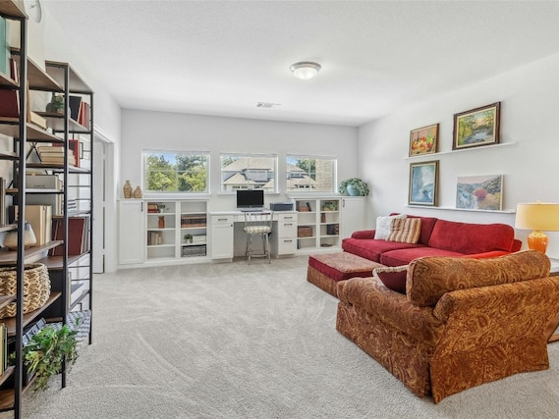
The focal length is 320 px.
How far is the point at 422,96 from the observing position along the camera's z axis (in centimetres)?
469

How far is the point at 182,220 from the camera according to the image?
5425 millimetres

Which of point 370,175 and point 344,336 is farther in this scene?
point 370,175

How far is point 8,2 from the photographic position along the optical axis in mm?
1302

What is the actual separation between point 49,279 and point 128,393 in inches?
33.6

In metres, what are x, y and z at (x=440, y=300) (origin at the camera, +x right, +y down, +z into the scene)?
(0.85, 0.48, 1.71)

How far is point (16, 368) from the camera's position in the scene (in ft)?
4.71

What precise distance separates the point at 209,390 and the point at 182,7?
2.69 meters

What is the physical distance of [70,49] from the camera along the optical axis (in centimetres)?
296

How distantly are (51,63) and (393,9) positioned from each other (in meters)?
2.43

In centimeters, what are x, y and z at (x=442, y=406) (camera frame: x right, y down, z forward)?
(90, 108, 178)

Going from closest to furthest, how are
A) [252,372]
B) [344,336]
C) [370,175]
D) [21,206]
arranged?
[21,206] < [252,372] < [344,336] < [370,175]

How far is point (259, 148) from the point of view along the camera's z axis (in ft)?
19.7

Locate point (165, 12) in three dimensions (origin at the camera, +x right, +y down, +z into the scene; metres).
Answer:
(-0.89, -1.54, 2.51)

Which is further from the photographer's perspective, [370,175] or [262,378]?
[370,175]

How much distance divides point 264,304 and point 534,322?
2251 millimetres

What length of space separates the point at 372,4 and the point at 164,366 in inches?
118

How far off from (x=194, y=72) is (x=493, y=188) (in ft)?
12.5

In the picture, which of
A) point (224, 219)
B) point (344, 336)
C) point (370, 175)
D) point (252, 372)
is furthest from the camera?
point (370, 175)

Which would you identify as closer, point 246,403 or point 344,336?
point 246,403

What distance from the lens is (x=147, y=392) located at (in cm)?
191

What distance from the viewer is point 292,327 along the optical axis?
9.32 feet

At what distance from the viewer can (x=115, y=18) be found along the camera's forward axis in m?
2.58
